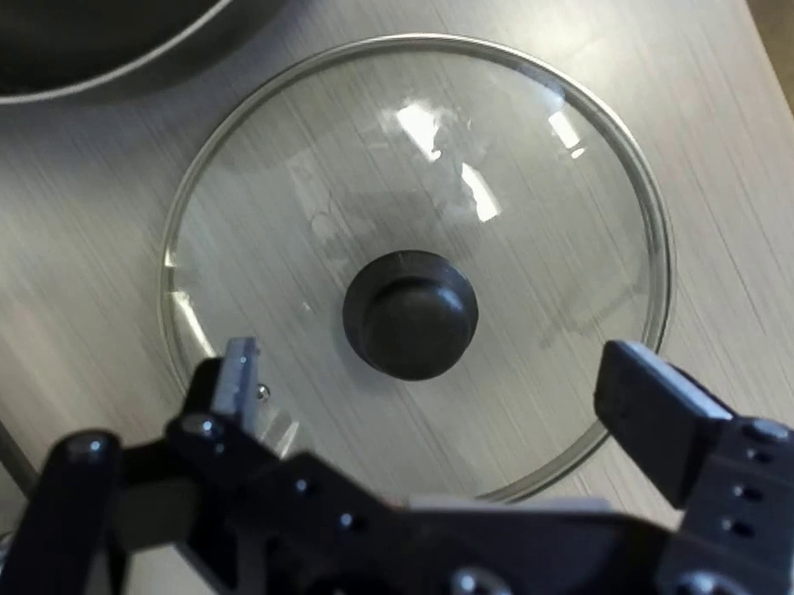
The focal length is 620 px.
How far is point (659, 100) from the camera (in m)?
0.288
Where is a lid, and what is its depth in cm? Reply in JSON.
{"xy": [418, 231], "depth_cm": 31.3}
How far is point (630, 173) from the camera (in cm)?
29.7
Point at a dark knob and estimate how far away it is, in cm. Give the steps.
Location: (410, 298)
Edge pixels: (362, 269), (457, 359)
Size in the image = √((457 − 362)² + (359 − 269)²) = 131 px
True size ≈ 5.9 cm
Distance from the camera = focal length × true size ÷ size in the image = 620 × 5.9 ÷ 131 = 27.9 cm
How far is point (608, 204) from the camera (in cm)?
30.1
